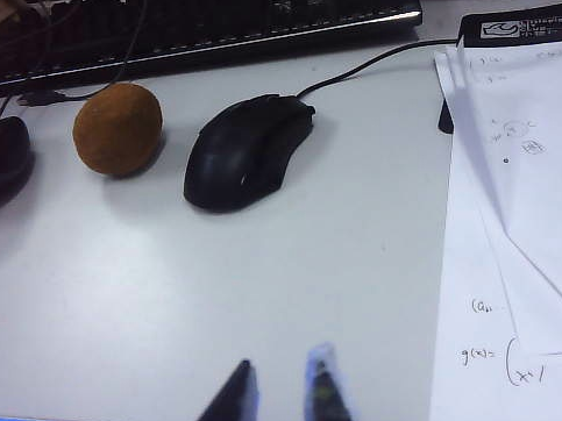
- the kiwi from gripper fingertips: 30 centimetres.
